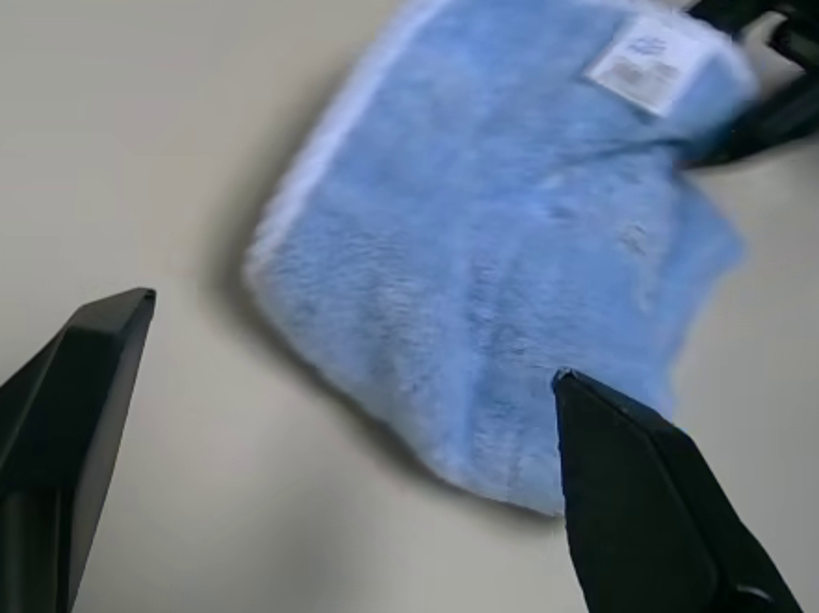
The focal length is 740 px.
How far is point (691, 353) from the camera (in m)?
0.232
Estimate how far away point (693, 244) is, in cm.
23.1
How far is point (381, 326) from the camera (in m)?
0.192
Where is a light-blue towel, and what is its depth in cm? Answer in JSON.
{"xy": [409, 266], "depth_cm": 19.6}
